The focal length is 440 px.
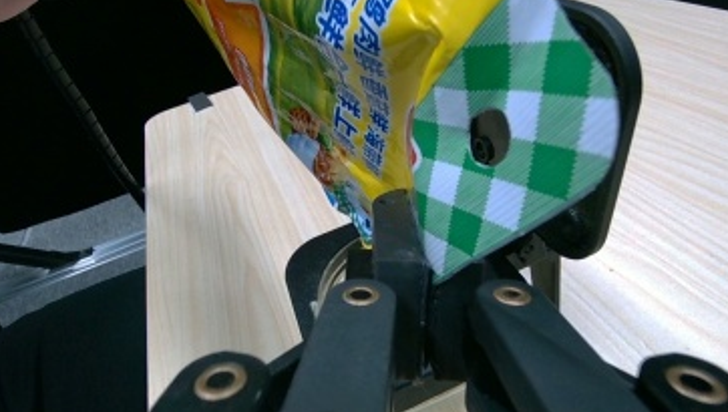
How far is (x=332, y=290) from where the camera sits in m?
0.074

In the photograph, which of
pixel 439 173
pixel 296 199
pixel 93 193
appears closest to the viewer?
pixel 439 173

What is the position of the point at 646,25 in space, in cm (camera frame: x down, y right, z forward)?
(-19.1, 29.9, 44.8)

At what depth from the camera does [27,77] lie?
3.411 ft

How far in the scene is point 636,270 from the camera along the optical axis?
0.758ft

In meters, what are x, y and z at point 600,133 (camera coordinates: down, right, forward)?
(-0.010, 0.032, 0.058)

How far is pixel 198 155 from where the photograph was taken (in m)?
0.419

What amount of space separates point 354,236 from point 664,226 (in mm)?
194

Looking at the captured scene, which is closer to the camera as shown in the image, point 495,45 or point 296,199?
point 495,45

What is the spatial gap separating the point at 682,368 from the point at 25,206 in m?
1.510

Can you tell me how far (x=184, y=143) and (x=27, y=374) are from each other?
0.232 m

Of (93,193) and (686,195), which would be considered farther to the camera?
(93,193)

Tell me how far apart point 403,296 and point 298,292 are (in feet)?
0.278

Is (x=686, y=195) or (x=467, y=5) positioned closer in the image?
(x=467, y=5)

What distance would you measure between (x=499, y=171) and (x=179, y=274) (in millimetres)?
278

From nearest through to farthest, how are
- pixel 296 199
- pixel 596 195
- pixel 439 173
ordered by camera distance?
pixel 439 173
pixel 596 195
pixel 296 199

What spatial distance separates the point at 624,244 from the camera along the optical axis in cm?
24.5

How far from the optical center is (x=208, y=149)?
1.391 feet

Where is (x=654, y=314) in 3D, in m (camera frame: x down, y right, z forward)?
(0.053, 0.143, 0.211)

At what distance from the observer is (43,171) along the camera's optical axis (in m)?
1.177

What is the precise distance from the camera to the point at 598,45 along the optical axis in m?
0.094

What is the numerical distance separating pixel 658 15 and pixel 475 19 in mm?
528

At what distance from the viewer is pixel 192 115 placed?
19.40 inches
